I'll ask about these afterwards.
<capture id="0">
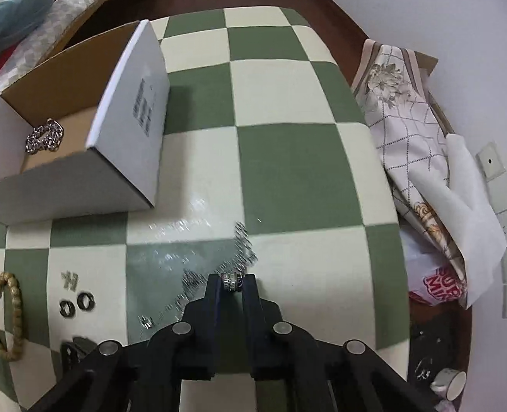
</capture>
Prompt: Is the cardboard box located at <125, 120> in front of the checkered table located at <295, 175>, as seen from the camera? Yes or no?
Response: Yes

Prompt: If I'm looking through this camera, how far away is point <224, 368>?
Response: 111 millimetres

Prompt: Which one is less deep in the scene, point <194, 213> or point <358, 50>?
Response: Point <194, 213>

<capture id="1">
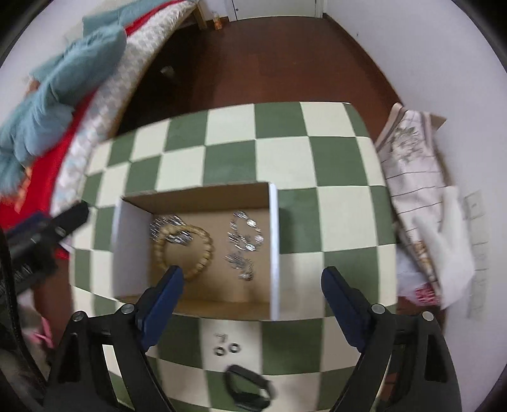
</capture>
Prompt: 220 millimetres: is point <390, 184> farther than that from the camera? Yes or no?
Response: Yes

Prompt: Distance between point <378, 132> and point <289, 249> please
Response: 862 millimetres

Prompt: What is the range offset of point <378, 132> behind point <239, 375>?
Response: 548 millimetres

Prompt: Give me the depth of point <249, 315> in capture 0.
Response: 83 millimetres

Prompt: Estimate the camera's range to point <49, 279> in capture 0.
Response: 123 millimetres

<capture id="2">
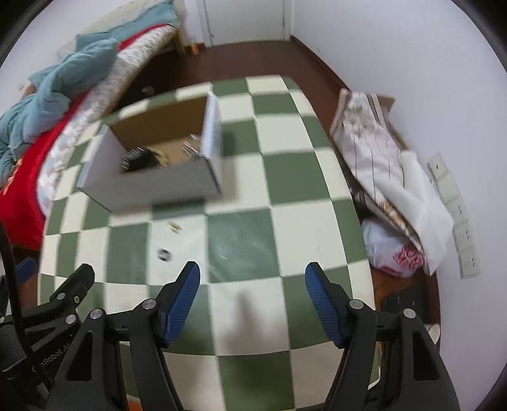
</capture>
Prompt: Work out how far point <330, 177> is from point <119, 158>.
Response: 324 millimetres

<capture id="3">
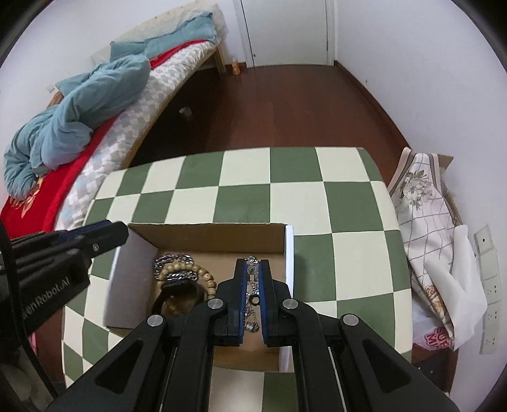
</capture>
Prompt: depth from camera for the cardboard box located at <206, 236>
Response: 194 millimetres

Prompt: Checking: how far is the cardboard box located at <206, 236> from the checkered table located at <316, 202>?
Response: 147 millimetres

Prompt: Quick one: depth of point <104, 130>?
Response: 446 millimetres

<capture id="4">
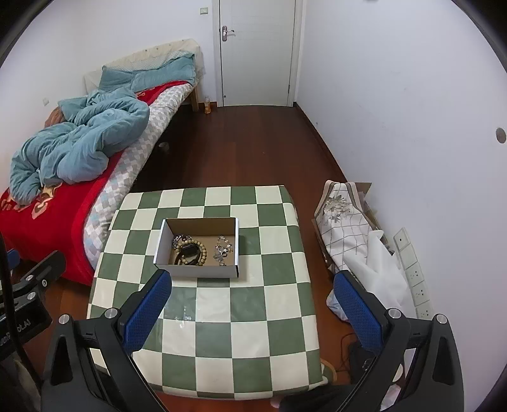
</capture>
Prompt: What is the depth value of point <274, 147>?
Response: 1546 millimetres

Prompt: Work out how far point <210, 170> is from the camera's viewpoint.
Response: 1350 millimetres

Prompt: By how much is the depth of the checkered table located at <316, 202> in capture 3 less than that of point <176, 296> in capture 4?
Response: 145 millimetres

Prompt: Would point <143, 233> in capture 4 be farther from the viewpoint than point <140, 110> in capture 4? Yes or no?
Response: No

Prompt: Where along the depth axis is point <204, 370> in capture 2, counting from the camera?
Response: 154 millimetres

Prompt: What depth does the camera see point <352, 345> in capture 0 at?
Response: 62 millimetres

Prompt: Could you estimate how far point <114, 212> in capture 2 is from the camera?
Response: 235 millimetres

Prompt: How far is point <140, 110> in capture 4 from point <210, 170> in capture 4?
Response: 726 millimetres

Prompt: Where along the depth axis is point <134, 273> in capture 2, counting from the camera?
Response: 200 millimetres

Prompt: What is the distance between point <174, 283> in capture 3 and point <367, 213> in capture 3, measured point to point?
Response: 251 millimetres

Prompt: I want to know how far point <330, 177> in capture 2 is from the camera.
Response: 238 millimetres

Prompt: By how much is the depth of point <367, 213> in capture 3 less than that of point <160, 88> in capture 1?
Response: 762 millimetres

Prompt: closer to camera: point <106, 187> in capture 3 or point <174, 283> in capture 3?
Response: Point <174, 283> in capture 3

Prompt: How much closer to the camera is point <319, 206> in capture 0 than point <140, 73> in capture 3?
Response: 282 millimetres

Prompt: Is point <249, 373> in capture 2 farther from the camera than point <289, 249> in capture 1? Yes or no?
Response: No

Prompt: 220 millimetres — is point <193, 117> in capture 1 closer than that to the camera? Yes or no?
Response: No

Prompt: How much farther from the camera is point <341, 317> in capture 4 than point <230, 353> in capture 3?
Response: 530 millimetres

